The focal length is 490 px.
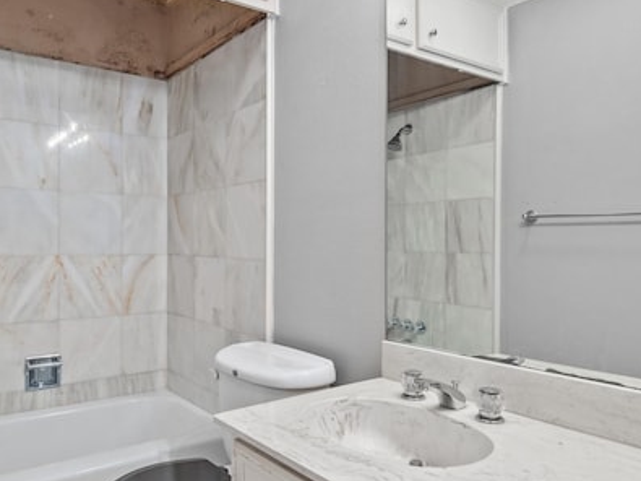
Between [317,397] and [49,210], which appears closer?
[317,397]

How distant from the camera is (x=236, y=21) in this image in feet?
6.54

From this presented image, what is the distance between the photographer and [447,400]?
1.15 m

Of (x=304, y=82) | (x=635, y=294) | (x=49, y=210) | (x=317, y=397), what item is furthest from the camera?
(x=49, y=210)

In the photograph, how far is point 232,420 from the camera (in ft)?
3.34

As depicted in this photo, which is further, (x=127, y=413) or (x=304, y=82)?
(x=127, y=413)

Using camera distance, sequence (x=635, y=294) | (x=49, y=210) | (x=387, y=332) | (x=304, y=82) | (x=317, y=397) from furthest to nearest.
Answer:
(x=49, y=210)
(x=304, y=82)
(x=387, y=332)
(x=317, y=397)
(x=635, y=294)

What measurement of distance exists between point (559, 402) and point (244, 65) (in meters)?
1.60

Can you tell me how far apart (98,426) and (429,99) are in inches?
78.7

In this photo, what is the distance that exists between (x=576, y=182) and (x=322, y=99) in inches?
33.2

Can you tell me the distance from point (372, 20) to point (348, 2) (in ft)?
0.44

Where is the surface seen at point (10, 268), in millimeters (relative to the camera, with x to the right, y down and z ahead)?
(-1397, 127, 2038)

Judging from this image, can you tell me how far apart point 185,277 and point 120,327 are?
429mm

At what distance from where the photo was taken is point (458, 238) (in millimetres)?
1329

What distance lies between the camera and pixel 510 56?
122 cm

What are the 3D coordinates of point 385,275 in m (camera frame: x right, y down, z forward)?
(0.18, 0.11, 1.47)

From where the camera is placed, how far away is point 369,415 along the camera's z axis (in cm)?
120

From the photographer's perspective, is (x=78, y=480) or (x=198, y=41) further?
(x=198, y=41)

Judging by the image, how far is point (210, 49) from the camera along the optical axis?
2182 millimetres

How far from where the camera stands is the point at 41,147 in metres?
2.13

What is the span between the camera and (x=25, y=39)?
6.91 feet

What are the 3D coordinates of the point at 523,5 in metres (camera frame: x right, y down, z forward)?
(0.45, -0.53, 1.21)

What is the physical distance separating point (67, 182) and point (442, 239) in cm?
176
